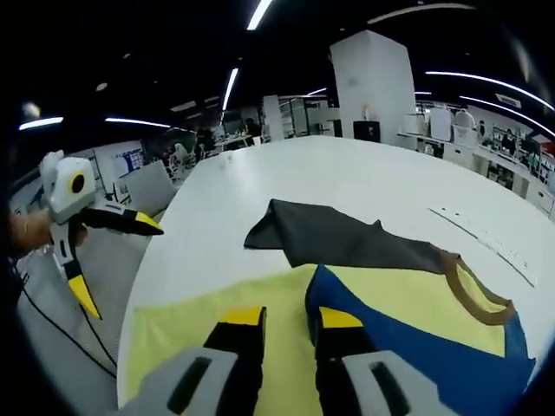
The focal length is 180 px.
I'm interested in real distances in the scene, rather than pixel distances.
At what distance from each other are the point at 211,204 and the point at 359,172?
0.434 metres

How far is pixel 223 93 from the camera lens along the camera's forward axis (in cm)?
434.4

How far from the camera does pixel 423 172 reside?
0.482 meters

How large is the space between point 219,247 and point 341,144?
1.017 meters

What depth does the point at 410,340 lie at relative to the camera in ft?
0.358

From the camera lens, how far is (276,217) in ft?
0.974

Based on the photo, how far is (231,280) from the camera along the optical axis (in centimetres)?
21.7

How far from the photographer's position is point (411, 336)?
4.40 inches

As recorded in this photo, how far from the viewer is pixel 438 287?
0.477 ft

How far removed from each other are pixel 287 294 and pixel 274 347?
0.203 ft

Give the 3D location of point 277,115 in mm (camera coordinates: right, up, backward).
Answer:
(-287, 3455, -5203)

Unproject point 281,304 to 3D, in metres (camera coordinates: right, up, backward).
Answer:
(-0.006, -0.085, -0.176)

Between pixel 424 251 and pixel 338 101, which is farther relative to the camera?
pixel 338 101

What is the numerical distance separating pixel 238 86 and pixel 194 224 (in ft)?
18.411

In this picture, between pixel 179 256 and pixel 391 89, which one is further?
pixel 391 89

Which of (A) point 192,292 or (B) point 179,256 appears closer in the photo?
(A) point 192,292

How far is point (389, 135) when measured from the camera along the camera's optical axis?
6.907ft
